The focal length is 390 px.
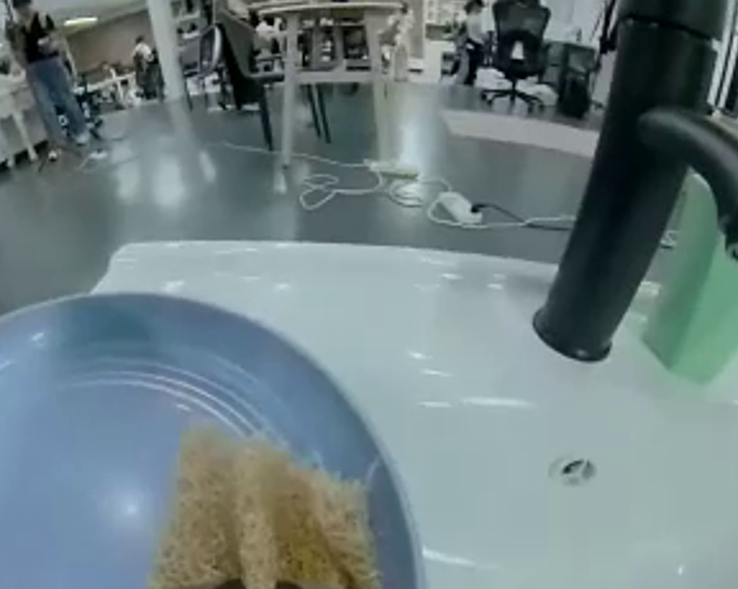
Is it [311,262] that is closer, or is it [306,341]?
[306,341]

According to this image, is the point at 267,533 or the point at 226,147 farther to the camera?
the point at 226,147

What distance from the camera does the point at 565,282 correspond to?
0.644ft

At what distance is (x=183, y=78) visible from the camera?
13.982 ft

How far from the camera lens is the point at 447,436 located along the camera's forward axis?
17.2 centimetres

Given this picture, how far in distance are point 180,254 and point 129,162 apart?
2.638m

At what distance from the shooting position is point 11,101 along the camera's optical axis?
9.080 feet

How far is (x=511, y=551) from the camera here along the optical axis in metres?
0.167

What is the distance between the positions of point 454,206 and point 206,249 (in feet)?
4.526

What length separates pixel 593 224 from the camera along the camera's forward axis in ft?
0.577

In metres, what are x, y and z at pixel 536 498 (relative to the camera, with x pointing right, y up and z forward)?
(0.084, -0.090, 0.168)

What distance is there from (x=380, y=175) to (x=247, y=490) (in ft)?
6.057

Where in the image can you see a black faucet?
[631, 88]

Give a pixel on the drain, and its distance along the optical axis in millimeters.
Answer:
[577,475], 169 millimeters

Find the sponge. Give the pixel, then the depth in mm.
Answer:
(262, 513), 96 mm

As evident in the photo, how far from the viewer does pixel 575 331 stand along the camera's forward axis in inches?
7.70

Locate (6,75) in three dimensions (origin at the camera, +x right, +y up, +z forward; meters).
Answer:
(-3.376, 2.552, 2.767)

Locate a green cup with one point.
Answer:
[713,295]

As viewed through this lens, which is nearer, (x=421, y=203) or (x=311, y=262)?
(x=311, y=262)

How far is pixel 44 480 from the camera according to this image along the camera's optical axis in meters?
0.110

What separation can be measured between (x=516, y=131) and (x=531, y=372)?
9.824 ft

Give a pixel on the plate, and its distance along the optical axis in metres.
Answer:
(6, 498), 0.100 metres
